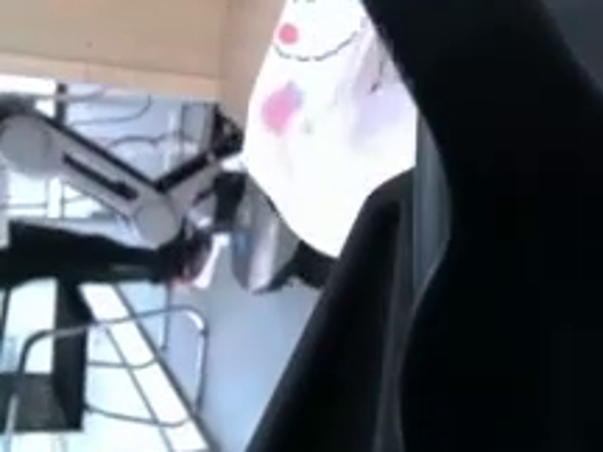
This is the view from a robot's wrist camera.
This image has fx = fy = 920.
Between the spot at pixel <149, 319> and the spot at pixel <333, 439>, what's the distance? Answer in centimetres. 389.3 centimetres.
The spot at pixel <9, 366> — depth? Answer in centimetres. 362.7 centimetres.
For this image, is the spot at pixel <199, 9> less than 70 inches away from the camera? Yes.
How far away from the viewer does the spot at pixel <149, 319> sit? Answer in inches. 154.2 inches.
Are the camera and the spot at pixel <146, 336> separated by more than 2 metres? Yes.
